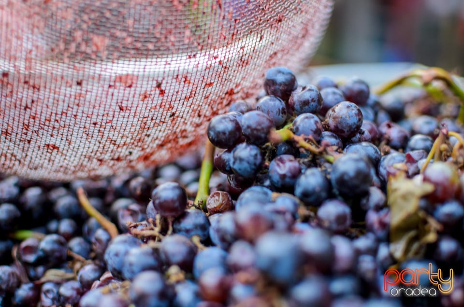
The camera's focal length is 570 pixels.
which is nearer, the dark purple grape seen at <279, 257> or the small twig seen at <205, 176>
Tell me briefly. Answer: I'd say the dark purple grape.
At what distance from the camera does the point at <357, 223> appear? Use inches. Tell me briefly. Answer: It's 7.3 in away.
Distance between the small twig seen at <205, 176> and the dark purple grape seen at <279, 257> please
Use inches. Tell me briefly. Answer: They're about 3.1 in apart.
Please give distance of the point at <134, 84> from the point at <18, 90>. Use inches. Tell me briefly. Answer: It's about 1.9 in.
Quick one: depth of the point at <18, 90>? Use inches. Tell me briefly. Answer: Its depth is about 9.3 in.
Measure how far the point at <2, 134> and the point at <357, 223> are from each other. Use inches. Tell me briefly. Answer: Somewhere around 6.0 in.
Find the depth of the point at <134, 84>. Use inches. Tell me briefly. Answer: The camera is 9.4 in from the point at <134, 84>.
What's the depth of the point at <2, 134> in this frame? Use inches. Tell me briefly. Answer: About 9.6 in.
